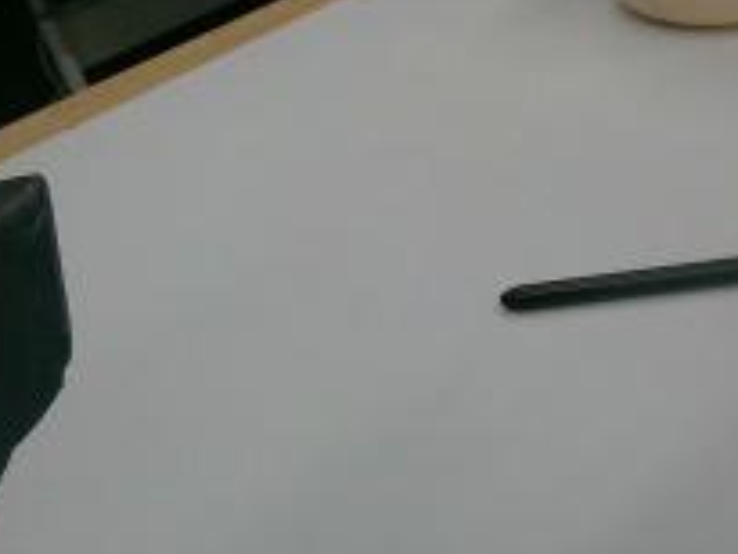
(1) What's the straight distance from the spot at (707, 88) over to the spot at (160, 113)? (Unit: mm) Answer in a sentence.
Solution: A straight line from the spot at (707, 88) to the spot at (160, 113) would be 272mm long.
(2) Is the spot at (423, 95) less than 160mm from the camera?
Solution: No.
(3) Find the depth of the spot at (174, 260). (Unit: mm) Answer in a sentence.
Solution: The distance between the lens and the spot at (174, 260) is 310mm.
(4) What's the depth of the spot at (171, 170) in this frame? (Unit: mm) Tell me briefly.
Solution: Measured from the camera, the spot at (171, 170) is 368mm away.
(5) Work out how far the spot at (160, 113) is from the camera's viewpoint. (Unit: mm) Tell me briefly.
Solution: The depth of the spot at (160, 113) is 419mm.
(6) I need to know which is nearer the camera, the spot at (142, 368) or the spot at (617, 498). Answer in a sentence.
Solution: Measured from the camera, the closer of the spot at (142, 368) and the spot at (617, 498) is the spot at (617, 498).
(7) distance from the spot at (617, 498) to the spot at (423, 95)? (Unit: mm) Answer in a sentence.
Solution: The 3D distance between the spot at (617, 498) and the spot at (423, 95) comes to 228mm.
